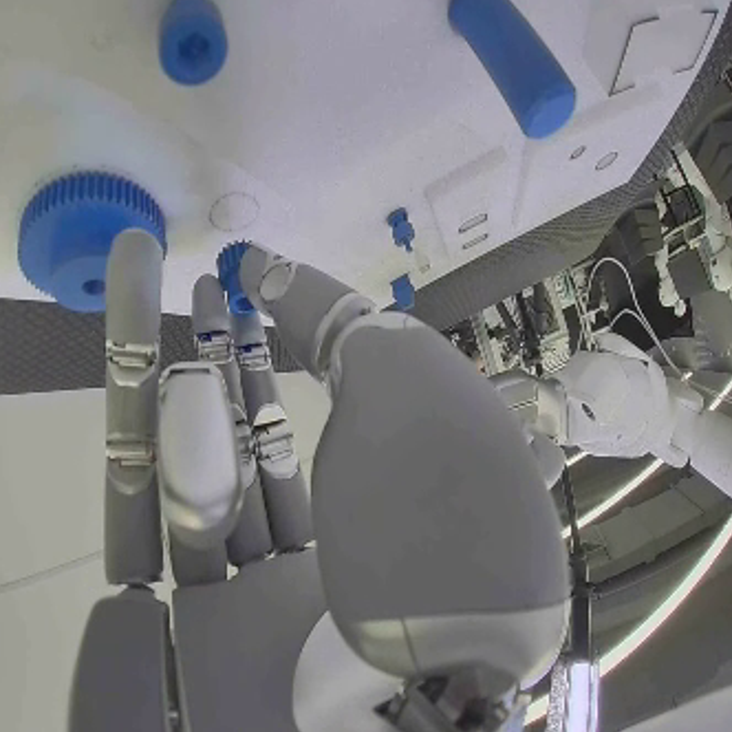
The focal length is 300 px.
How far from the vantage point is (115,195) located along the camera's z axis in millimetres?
68

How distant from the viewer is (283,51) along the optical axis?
63 millimetres

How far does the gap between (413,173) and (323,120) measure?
0.210 feet

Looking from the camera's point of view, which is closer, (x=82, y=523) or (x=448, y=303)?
(x=448, y=303)

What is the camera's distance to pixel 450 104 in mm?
105

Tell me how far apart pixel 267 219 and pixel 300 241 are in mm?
31

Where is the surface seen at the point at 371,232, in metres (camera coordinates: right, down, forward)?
(0.004, -0.068, 0.184)

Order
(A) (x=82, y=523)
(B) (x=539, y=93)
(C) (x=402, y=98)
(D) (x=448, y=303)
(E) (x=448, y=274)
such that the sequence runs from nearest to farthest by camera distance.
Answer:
(B) (x=539, y=93) < (C) (x=402, y=98) < (E) (x=448, y=274) < (D) (x=448, y=303) < (A) (x=82, y=523)

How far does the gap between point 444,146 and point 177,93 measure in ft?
0.382

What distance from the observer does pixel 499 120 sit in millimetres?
124

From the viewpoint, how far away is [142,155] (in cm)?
6.9

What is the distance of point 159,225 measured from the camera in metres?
0.092

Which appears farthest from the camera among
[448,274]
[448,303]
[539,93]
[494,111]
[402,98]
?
[448,303]

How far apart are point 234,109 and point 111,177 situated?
0.148ft

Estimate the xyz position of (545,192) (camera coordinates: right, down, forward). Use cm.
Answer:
(14.6, -11.0, 20.4)

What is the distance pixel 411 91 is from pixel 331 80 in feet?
0.103

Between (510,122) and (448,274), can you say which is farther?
(448,274)

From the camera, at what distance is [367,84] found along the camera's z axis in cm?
8.4

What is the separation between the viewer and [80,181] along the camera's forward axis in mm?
59

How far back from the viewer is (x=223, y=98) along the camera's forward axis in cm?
6.8

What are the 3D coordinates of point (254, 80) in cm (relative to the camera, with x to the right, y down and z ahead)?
(-3.0, -6.7, 6.8)

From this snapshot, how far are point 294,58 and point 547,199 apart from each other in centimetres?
23.2

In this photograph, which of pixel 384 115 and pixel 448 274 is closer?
pixel 384 115
